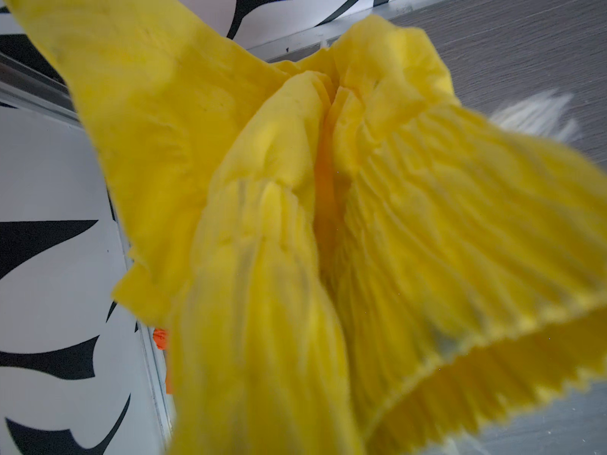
I want to know how far point (x=85, y=248) is from the camera. Answer in centimeters. Answer in JSON.
=> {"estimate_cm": 33.6}
Looking at this photo, what's the depth of point (x=48, y=343)? Answer in centimeters. Answer in JSON.
=> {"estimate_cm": 27.5}
which one is more distant point (x=582, y=410) or point (x=16, y=339)
Answer in JSON.
=> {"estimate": "point (x=582, y=410)"}
Now find how far point (x=582, y=410) is from point (x=48, y=343). Answer in centimeters. Answer in JSON.
=> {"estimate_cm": 59.4}
Is point (x=58, y=207) at less than 20 centimeters from the camera? Answer in JSON.
=> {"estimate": false}
Any idea how far point (x=85, y=248) is from point (x=16, y=339)? Answer in centimeters. Answer in JSON.
=> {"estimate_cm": 11.6}
Can you tell how far point (x=69, y=168) is from the camera? Answer in centimeters. Answer in JSON.
=> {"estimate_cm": 33.4}
